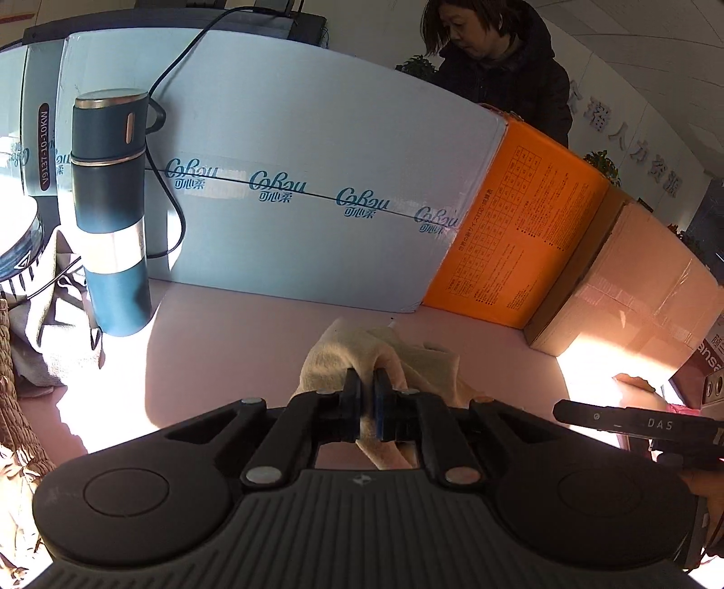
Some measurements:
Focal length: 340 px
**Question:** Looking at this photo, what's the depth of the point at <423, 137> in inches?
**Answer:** 12.1 inches

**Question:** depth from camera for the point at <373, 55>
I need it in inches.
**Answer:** 117.2 inches

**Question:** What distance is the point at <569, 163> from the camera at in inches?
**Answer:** 14.2 inches

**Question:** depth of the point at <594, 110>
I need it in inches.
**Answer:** 120.6 inches

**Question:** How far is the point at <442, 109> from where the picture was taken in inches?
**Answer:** 11.4 inches

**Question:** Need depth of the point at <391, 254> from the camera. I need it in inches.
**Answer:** 15.5 inches

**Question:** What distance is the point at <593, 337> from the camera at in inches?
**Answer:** 18.2 inches

